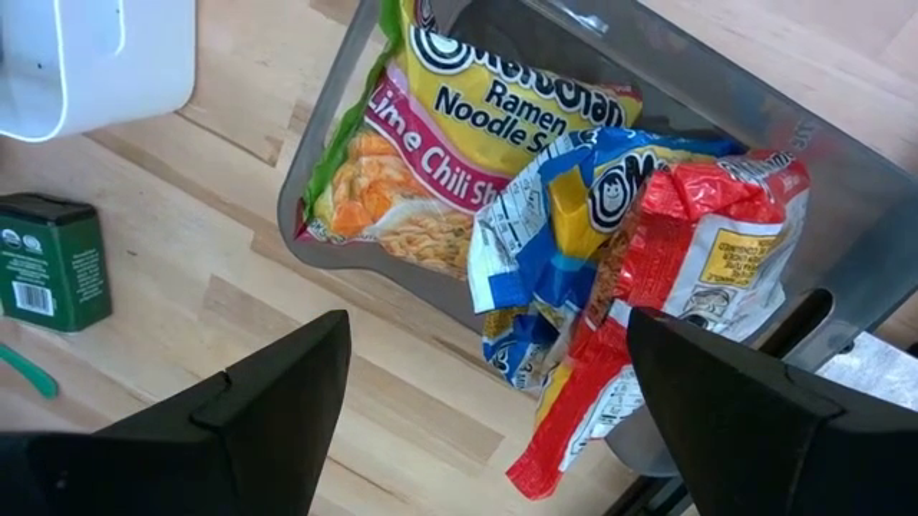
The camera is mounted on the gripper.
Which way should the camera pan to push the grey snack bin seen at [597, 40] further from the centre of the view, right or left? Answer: Left.
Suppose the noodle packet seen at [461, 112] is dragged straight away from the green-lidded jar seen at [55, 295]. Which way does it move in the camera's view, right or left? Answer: Right.
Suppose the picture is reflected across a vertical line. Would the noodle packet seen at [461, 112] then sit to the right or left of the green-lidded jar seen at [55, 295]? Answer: Left.
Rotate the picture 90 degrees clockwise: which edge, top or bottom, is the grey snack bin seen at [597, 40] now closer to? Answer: Bottom.
